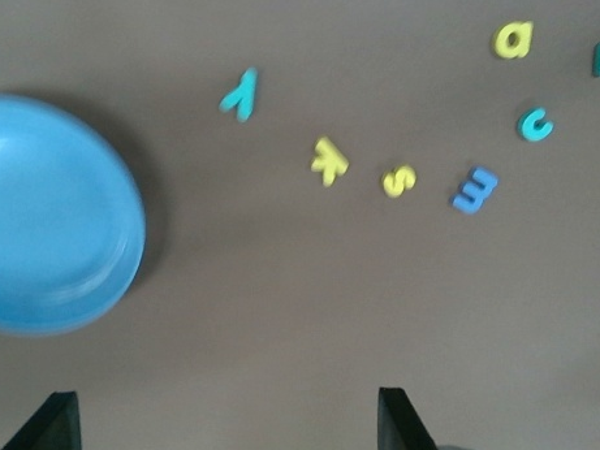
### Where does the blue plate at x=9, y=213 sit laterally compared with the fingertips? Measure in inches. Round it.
left by 8 in

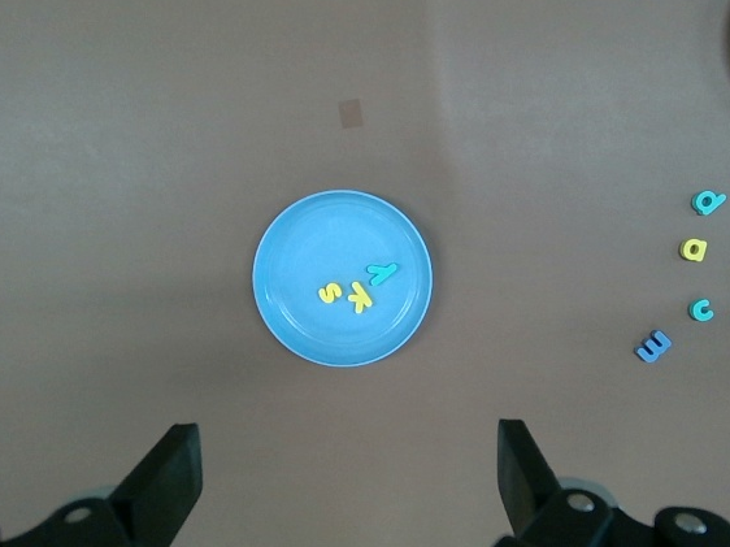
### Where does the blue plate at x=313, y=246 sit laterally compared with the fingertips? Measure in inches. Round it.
left by 3 in

